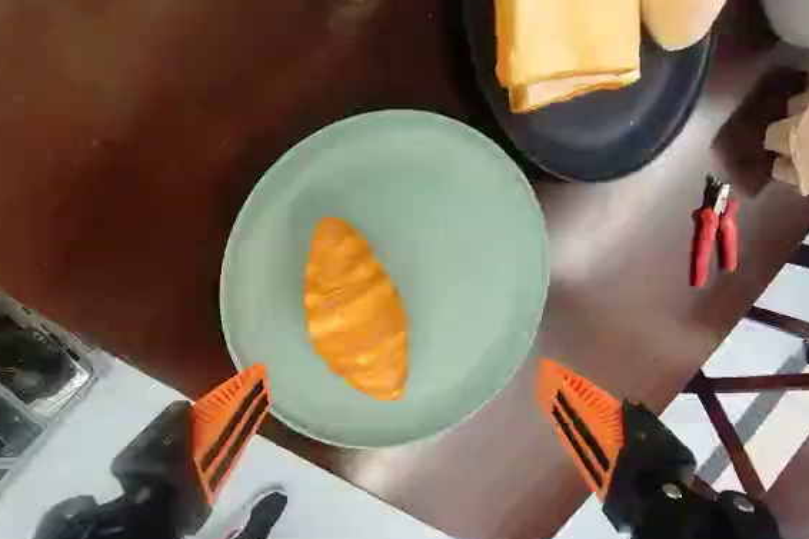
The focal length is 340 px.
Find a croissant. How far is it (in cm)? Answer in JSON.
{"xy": [358, 309], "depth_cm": 21.9}
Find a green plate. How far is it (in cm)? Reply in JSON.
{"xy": [469, 279], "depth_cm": 28.3}
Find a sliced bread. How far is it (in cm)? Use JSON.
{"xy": [569, 16], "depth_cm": 21.4}
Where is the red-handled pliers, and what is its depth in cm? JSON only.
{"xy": [705, 243], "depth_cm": 37.3}
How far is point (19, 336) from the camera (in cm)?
72.5
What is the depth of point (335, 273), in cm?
21.7
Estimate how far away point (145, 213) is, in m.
0.199
